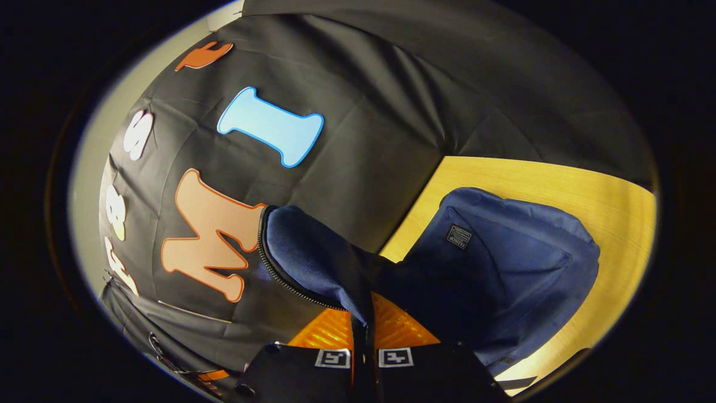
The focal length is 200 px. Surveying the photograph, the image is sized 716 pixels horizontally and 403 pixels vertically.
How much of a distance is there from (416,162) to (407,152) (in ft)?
0.154

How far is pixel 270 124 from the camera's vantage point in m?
0.400

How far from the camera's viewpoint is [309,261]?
0.106 m

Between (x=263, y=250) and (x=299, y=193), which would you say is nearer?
(x=263, y=250)

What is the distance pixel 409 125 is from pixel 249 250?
56.9cm

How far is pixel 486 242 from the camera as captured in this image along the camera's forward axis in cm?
21.3

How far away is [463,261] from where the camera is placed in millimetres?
227

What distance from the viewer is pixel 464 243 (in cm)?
24.0

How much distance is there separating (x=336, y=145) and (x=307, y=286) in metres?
0.411

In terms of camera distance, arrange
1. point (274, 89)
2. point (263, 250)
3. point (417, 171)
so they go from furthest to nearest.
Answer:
point (417, 171) > point (274, 89) > point (263, 250)

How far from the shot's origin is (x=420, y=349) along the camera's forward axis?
0.180 feet

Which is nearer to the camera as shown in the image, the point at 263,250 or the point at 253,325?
the point at 263,250

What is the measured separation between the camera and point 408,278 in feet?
0.692

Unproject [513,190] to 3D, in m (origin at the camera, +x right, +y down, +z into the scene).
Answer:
(0.294, -0.030, 0.281)

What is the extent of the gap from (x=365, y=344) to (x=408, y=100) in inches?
22.54

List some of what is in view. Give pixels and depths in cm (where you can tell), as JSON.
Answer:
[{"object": "blue schoolbag", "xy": [510, 262], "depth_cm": 17.3}, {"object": "table", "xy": [584, 182]}]

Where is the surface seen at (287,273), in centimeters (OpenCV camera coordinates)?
(-4.3, 4.9, 10.5)

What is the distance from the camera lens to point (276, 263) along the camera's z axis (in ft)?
0.350
